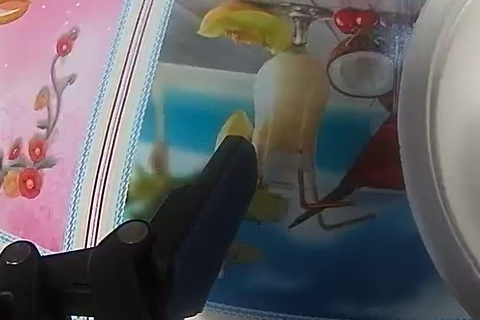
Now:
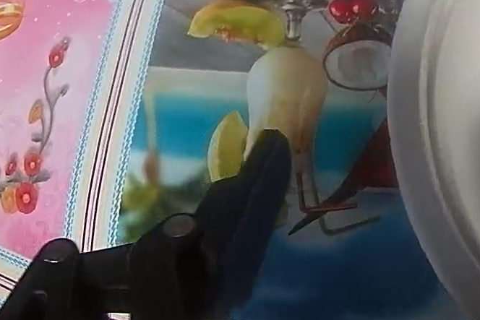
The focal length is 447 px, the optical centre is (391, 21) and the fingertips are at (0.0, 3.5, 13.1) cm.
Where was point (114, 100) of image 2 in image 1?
[123, 92]
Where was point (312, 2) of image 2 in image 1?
[318, 11]
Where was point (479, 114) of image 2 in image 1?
[470, 127]
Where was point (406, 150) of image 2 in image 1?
[413, 157]
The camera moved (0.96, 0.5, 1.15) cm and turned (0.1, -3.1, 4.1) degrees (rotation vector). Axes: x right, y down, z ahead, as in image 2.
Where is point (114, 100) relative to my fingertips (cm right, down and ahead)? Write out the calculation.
In image 1: (123, 92)
Lens distortion: too large to triangulate
Depth by eye ≈ 13.5 cm
Right of the camera ≈ -9.8 cm
Down from the camera ≈ 2.8 cm
Offset = (right, down, depth) − fingertips = (-9.8, 2.8, 13.5) − (0.0, 3.5, 13.1) = (-9.8, -0.7, 0.4) cm
Between the fingers? no
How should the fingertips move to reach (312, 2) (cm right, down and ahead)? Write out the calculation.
In image 1: (318, 11)
Lens distortion: small
Without the rotation = (318, 11) rotated by (-0.1, 3.1, -4.1) degrees = (342, 16)
Disparity in x = 342 − 312 = 30 px
Pixels from centre = 342 − 391 = -49 px
Depth = (focal length × move right − pixels from centre × move ahead) ÷ disparity = (447 × 0.96 − (-49) × 1.15) ÷ 30 = (429.12 − (-56.35)) ÷ 30 = 485.47 ÷ 30 = 16.2 cm
Right of the camera = (x − centre x) × depth ÷ focal length = (312 − 391) × 16.2 ÷ 447 = -2.9 cm
Down from the camera = (y − centre y) × depth ÷ focal length = (2 − 21) × 16.2 ÷ 447 = -0.7 cm
Offset = (right, down, depth) − fingertips = (-2.9, -0.7, 16.2) − (0.0, 3.5, 13.1) = (-2.9, -4.2, 3.1) cm
Between the fingers? no
